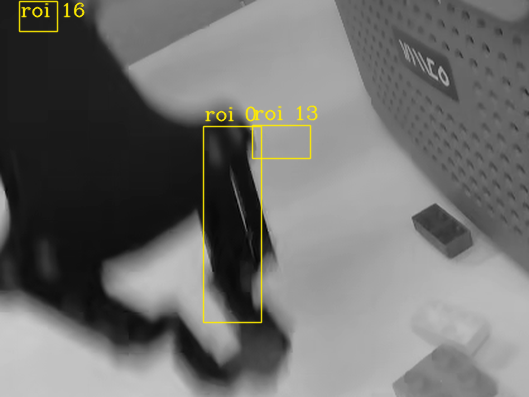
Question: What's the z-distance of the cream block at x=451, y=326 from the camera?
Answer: 34.5 cm

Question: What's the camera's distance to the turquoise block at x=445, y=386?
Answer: 31.8 cm

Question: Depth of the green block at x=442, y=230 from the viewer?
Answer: 38.3 cm

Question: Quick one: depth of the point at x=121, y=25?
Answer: 78.3 cm

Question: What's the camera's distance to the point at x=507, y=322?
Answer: 34.2 cm

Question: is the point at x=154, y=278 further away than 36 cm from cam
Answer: yes

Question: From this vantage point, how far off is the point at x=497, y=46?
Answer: 26.2 cm

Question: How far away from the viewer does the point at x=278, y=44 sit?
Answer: 63.5 cm

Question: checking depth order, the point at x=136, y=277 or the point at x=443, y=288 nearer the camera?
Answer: the point at x=443, y=288

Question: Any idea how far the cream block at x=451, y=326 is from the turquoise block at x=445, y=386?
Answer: 3.5 cm

